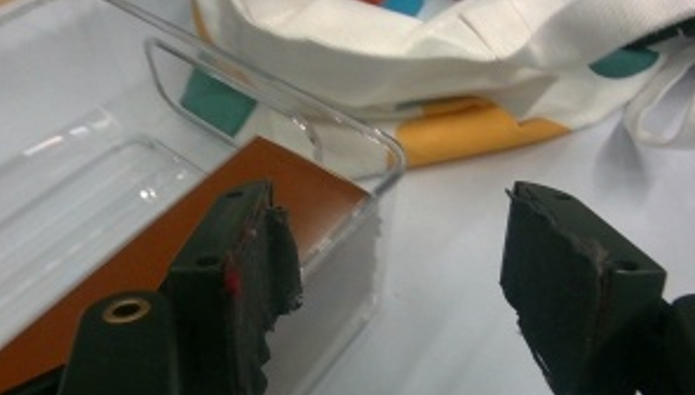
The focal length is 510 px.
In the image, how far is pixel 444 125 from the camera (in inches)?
9.05

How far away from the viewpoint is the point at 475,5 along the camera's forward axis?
21.4 centimetres

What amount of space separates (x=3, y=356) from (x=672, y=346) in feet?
0.443

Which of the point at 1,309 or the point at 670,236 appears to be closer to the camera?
the point at 1,309

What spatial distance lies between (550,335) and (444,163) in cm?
16.9

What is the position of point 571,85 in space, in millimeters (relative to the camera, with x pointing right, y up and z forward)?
(114, 57, 260)

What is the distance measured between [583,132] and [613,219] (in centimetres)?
5.6

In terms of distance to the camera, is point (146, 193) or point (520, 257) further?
point (146, 193)

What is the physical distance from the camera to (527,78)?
0.222m

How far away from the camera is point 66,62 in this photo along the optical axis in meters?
0.218

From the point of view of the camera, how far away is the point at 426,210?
0.226 meters

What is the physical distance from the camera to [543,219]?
0.083 meters

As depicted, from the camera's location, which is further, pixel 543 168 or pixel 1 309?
pixel 543 168

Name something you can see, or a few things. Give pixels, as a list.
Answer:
- brown bar (198,215)

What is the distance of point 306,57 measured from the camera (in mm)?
182

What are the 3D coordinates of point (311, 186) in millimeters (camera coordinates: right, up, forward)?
(-11, 3, 152)

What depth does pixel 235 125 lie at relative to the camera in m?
0.241

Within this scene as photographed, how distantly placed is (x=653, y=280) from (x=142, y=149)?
233 millimetres
